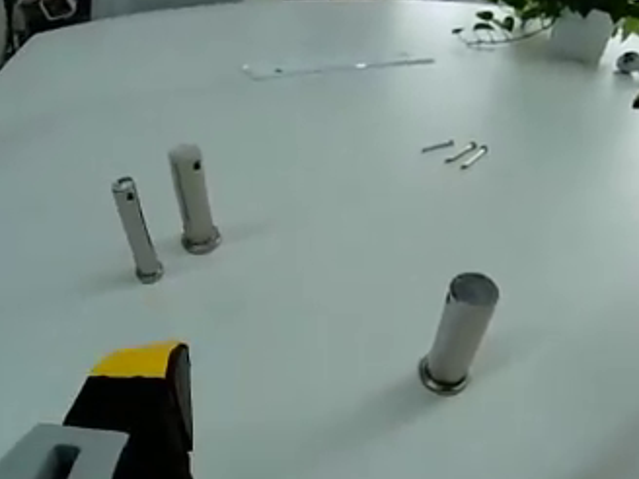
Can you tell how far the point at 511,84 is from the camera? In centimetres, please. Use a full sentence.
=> From the lens, the point at 511,84 is about 52.6cm away.
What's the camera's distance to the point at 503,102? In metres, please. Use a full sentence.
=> The z-distance from the camera to the point at 503,102 is 0.466m.
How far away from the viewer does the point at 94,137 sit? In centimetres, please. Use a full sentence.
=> In this image, the depth of the point at 94,137 is roughly 36.6cm.
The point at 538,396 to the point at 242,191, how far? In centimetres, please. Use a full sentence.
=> From the point at 538,396 to the point at 242,191 it is 23.7cm.
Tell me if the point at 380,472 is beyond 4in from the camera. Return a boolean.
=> True
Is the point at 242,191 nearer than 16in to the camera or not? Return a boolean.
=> True
